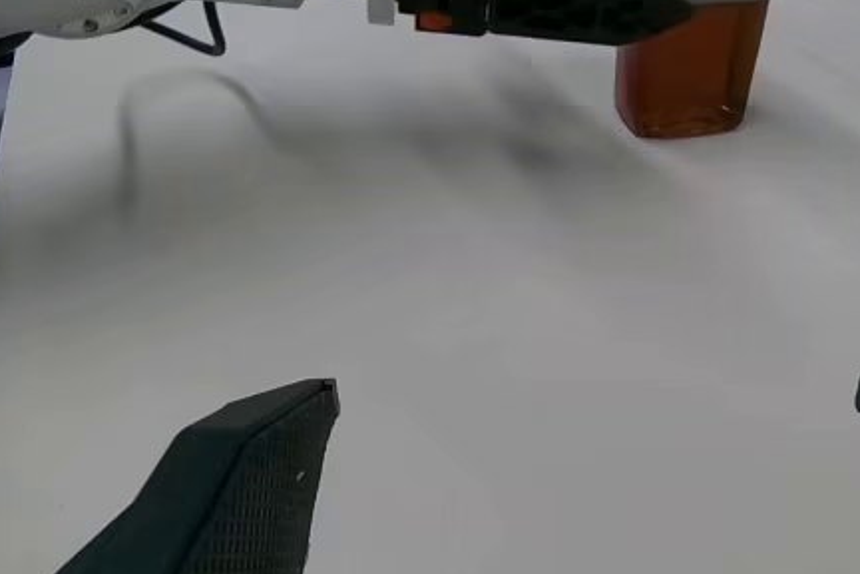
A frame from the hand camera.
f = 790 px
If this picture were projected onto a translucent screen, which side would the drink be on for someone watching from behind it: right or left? left
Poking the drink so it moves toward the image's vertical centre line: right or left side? right
